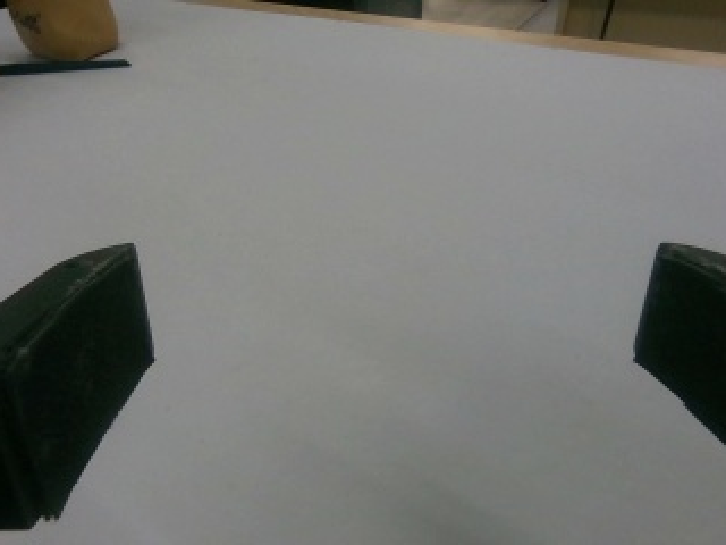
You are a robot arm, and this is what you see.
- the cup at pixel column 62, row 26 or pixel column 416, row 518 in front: pixel column 416, row 518
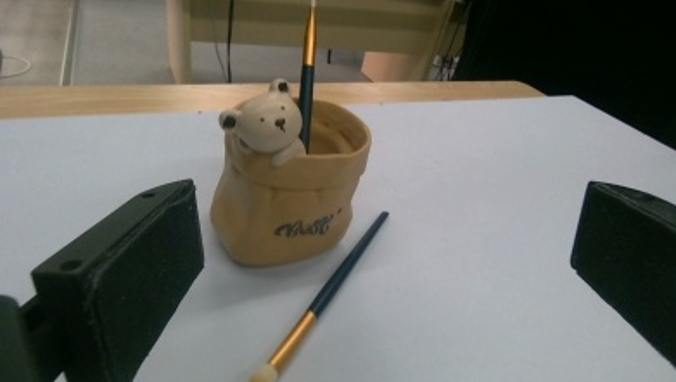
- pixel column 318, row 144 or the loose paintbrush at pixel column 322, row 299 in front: the loose paintbrush at pixel column 322, row 299
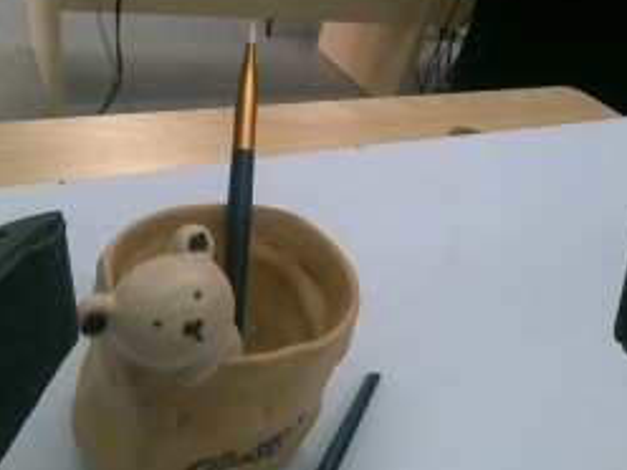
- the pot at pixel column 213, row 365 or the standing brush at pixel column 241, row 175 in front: the pot
